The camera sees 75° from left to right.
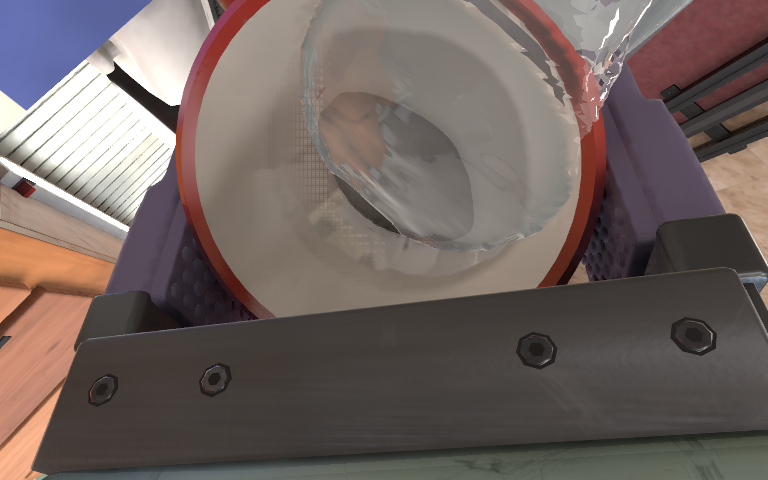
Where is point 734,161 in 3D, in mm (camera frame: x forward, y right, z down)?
(1616, 1130, -253)

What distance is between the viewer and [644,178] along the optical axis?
81mm

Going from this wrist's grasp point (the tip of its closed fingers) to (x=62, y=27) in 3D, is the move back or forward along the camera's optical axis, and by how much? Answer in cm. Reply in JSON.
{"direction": "forward", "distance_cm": 5.5}

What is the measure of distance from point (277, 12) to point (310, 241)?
6.3 centimetres

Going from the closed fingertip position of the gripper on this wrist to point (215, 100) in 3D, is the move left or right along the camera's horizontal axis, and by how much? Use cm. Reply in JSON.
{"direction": "left", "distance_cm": 3.7}

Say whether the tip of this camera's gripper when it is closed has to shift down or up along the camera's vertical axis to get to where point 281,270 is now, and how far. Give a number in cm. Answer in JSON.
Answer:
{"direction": "down", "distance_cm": 3.3}

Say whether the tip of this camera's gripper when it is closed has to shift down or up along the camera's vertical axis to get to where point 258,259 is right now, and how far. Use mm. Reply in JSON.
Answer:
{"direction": "down", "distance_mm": 30}

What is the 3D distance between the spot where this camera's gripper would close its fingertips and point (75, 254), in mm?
570

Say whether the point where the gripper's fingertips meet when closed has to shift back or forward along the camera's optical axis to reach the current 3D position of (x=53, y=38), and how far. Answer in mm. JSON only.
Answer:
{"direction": "forward", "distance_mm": 55}

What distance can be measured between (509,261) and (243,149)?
0.068 m

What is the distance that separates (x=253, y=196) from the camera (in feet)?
0.400

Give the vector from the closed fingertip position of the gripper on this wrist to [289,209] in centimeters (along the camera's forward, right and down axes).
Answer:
(1.1, -3.0, 1.7)

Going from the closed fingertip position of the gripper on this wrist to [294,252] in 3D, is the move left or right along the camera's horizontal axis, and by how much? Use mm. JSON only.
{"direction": "left", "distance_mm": 27}

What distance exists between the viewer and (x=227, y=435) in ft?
0.211

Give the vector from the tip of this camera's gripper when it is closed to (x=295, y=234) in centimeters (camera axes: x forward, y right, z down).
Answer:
(0.7, -2.8, 2.4)

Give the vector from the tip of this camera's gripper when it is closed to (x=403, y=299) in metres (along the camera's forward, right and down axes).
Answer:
(0.000, 0.001, 0.041)

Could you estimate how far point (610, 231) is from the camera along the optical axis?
0.090 m

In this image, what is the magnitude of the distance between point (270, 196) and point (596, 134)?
0.081 metres

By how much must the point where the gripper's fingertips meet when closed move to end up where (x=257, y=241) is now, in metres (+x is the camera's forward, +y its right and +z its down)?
(-0.012, -0.033, 0.026)

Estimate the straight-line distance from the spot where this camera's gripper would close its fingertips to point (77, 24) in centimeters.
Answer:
14.3
